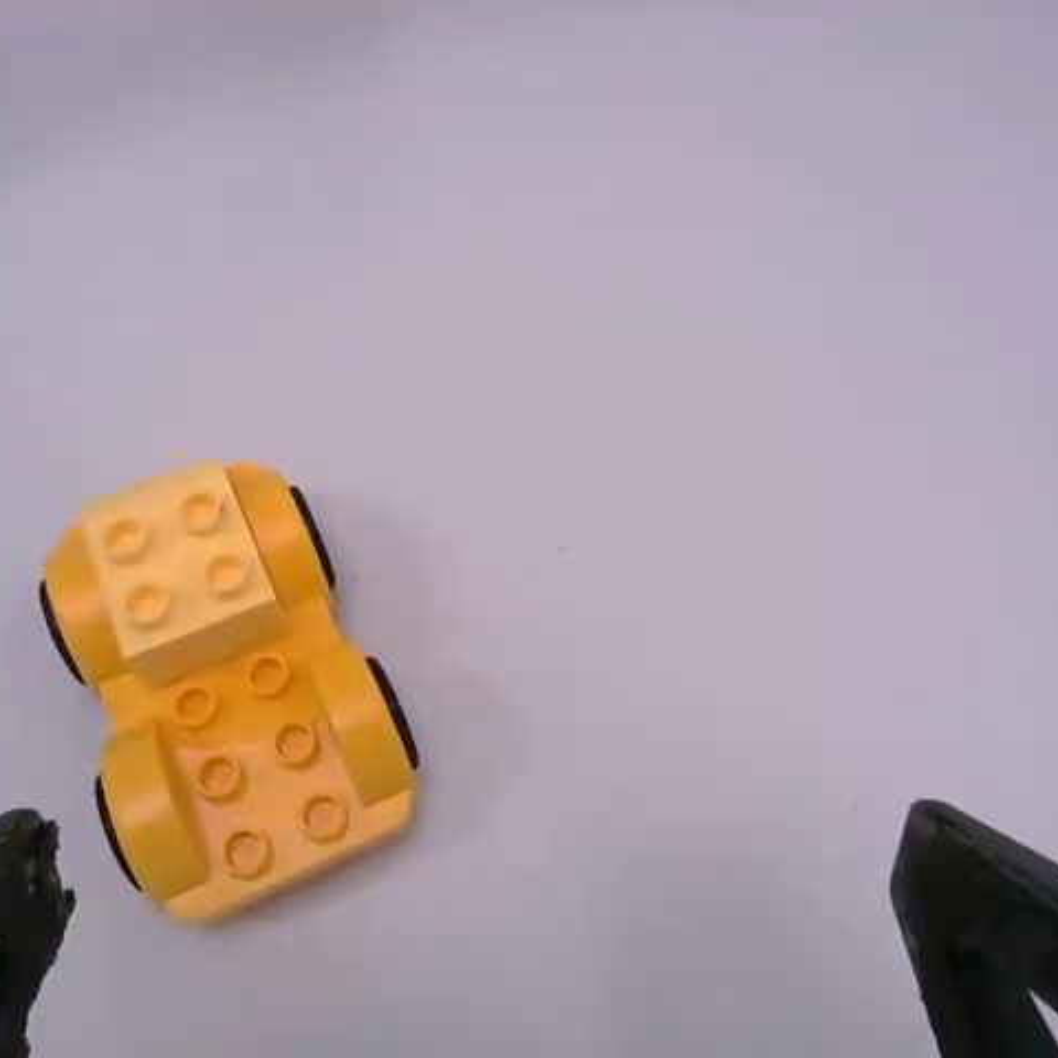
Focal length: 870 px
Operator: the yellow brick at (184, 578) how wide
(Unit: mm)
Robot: 31 mm.
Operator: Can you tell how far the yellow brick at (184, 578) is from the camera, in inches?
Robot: 6.9 in.
